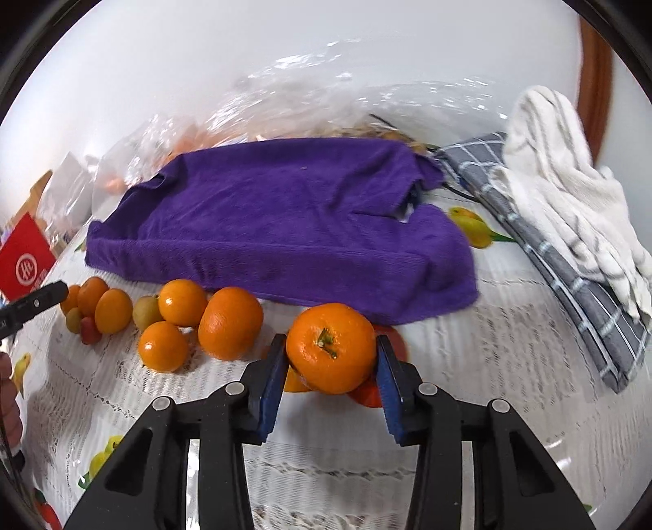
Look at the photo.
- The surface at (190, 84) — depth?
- Close to 30.5 centimeters.
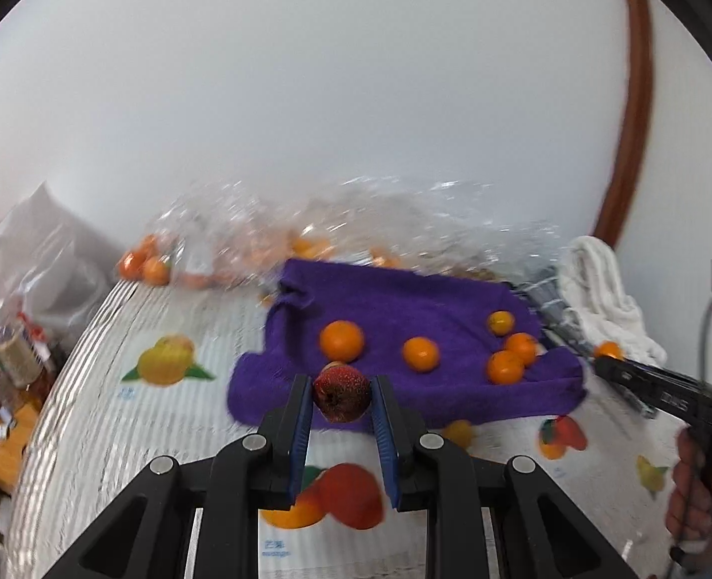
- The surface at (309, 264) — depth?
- Close to 37.4 centimeters.
